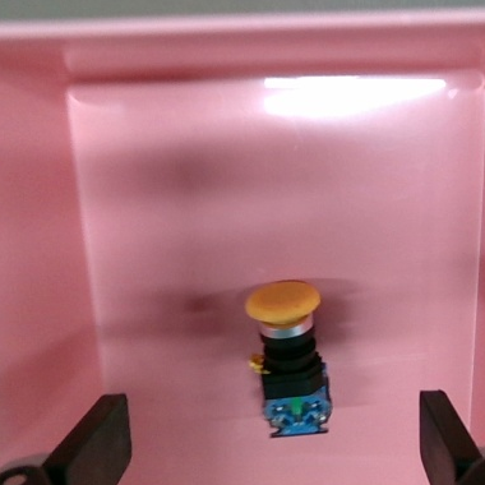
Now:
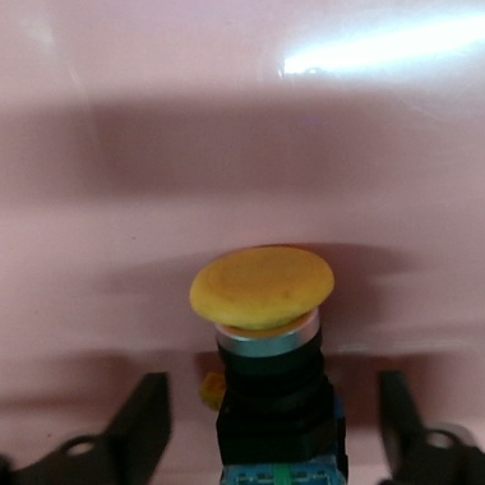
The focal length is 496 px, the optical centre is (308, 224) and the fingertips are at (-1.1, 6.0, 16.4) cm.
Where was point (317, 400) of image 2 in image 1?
[313, 361]
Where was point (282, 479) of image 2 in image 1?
[296, 407]
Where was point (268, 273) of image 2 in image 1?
[286, 295]
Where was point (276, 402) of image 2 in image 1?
[292, 363]
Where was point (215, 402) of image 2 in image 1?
[259, 367]
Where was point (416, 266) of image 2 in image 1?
[364, 288]
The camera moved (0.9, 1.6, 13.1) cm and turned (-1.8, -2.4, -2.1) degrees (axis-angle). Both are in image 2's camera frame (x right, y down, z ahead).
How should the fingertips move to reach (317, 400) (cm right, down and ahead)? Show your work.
In image 1: (313, 361)
Lens distortion: small
Corrected for the turn = (313, 361) rotated by (1.8, 2.4, 2.1) degrees = (329, 345)
Parallax in y = 345 - 400 = -55 px
Pixels from centre = 345 - 224 = 121 px
Depth = (focal length * move down - pixels from centre * move ahead) / parallax = (496 * 1.6 - 121 * 13.1) / (-55) = (793.6 - 1585.1) / (-55) = -791.5 / (-55) = 14.4 cm
Right of the camera = (x - centre x) * depth / focal length = (317 - 308) * 14.4 / 496 = 0.3 cm
Down from the camera = (y - centre y) * depth / focal length = (400 - 224) * 14.4 / 496 = 5.1 cm
From the fingertips = (right, down, depth) - fingertips = (0.3, 5.1, 14.4) - (-1.1, 6.0, 16.4) = (1.4, -0.9, -2.0) cm
Between the fingers? yes
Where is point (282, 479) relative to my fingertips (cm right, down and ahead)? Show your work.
In image 1: (296, 407)
Lens distortion: small
Corrected for the turn = (296, 407) rotated by (1.8, 2.4, 2.1) degrees = (310, 389)
Parallax in y = 389 - 479 = -90 px
Pixels from centre = 389 - 224 = 165 px
Depth = (focal length * move down - pixels from centre * move ahead) / parallax = (496 * 1.6 - 165 * 13.1) / (-90) = (793.6 - 2161.5) / (-90) = -1367.9 / (-90) = 15.2 cm
Right of the camera = (x - centre x) * depth / focal length = (282 - 308) * 15.2 / 496 = -0.8 cm
Down from the camera = (y - centre y) * depth / focal length = (479 - 224) * 15.2 / 496 = 7.8 cm
From the fingertips = (right, down, depth) - fingertips = (-0.8, 7.8, 15.2) - (-1.1, 6.0, 16.4) = (0.3, 1.8, -1.2) cm
Between the fingers? maybe
